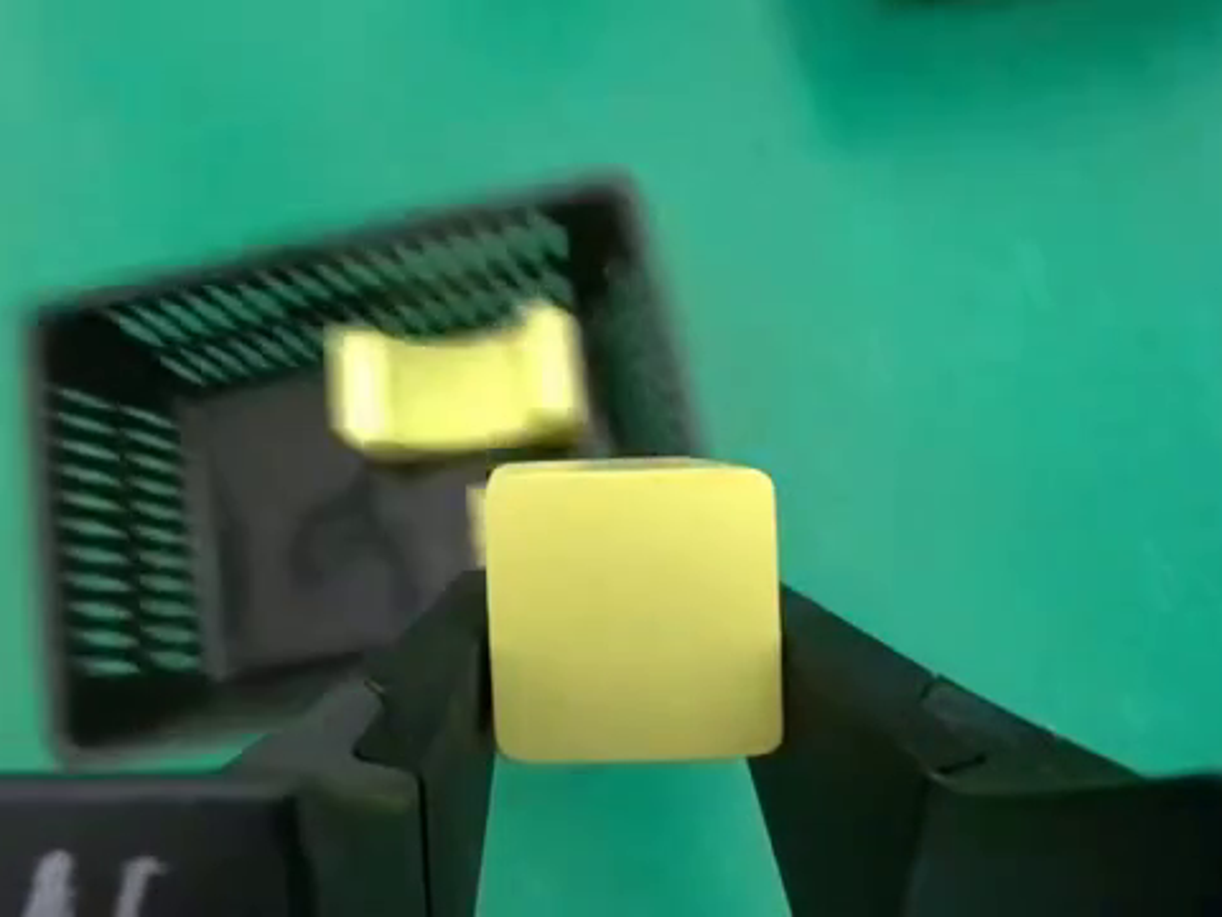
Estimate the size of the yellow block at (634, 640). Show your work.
Real size ~ 3.0 cm
Opposite edges: (628, 459), (639, 759)
Apparent size = sqrt((639 - 628)**2 + (759 - 459)**2) = 300 px
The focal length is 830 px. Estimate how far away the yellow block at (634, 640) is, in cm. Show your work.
Distance from the camera = focal length * real size / apparent size = 830 * 3.0 / 300 = 8.3 cm
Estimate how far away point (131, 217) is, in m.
0.247
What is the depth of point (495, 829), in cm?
20.8
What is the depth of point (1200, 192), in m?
0.221
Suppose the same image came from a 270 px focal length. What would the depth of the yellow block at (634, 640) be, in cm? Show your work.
Distance from the camera = focal length * real size / apparent size = 270 * 3.0 / 300 = 2.7 cm
